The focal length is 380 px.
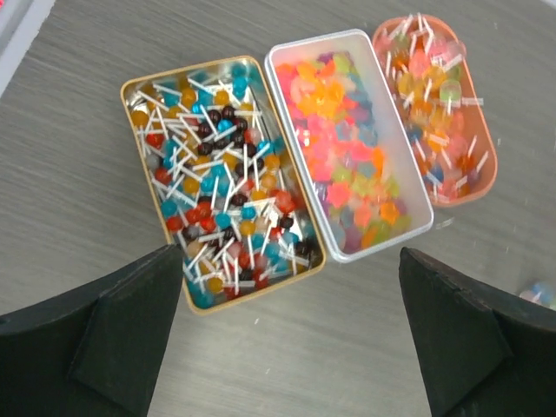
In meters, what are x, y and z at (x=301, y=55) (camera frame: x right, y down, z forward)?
(0.021, -0.139, 0.339)

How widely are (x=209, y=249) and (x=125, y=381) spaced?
22.3 cm

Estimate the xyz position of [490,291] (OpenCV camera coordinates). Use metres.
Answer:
(0.056, 0.022, 0.095)

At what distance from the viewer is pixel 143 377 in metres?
0.116

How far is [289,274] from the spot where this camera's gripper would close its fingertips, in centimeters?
19.4

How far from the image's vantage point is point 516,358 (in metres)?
0.070

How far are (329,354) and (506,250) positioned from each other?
231 mm

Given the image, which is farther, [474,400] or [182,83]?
[182,83]

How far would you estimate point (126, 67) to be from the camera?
0.350 meters

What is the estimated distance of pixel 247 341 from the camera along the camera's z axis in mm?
336

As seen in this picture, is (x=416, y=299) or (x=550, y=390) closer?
(x=550, y=390)

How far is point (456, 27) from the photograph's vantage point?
1.417 feet

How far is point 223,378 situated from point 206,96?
0.823ft

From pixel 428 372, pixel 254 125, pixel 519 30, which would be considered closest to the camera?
pixel 428 372

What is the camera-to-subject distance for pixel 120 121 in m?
0.342

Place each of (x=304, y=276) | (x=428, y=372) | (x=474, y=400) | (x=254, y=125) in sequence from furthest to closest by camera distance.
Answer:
(x=254, y=125) > (x=304, y=276) > (x=428, y=372) > (x=474, y=400)

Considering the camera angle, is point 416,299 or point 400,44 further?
point 400,44

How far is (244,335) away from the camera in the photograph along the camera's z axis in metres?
0.336

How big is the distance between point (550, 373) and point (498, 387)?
1.9 centimetres

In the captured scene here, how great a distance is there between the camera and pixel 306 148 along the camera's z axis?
354 mm

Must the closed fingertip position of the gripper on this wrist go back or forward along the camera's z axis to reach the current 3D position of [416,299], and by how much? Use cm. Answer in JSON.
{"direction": "back", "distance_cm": 2.0}

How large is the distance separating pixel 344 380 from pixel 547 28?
498 millimetres

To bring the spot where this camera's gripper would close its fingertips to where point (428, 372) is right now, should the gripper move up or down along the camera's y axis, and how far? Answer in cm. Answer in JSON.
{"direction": "down", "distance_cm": 3.4}

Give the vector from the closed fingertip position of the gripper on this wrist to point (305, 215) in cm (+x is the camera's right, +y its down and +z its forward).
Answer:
(2.0, -1.3, 19.3)

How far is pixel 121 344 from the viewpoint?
0.101 meters

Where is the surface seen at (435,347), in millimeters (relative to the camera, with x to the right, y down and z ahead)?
(48, 42, 111)

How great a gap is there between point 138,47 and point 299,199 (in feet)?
0.675
